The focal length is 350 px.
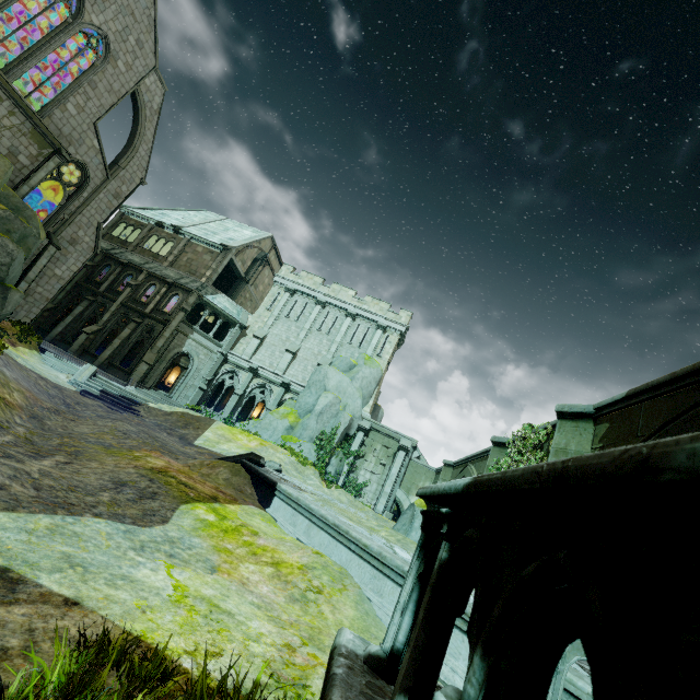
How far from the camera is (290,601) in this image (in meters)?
5.34

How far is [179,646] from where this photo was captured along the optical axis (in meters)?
3.16

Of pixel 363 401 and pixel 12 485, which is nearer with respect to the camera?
pixel 12 485

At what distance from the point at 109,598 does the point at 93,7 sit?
3081 cm

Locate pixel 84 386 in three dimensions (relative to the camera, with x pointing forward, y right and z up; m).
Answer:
(17.88, -13.55, -1.87)

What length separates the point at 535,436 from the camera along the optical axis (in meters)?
10.9

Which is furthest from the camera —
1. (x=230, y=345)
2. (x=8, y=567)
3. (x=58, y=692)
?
(x=230, y=345)

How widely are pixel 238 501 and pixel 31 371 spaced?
12449 mm

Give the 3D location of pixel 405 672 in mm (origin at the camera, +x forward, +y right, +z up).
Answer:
(1229, 194, -1131)

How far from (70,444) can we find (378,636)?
8959mm

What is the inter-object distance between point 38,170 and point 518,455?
29129 millimetres

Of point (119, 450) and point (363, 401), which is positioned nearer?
point (119, 450)

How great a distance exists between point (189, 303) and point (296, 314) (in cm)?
929

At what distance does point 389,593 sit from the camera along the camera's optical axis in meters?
6.28

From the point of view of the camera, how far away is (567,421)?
8.90m

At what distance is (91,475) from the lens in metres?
7.43

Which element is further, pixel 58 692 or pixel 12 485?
pixel 12 485

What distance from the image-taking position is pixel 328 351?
3141 centimetres

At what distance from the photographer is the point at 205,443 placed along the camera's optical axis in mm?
18734

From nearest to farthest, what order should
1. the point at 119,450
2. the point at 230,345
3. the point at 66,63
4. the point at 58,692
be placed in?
1. the point at 58,692
2. the point at 119,450
3. the point at 66,63
4. the point at 230,345

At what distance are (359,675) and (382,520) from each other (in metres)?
21.5

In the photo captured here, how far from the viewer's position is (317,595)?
5758 mm

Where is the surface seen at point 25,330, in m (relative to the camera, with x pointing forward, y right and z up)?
(19.28, -17.87, 1.05)
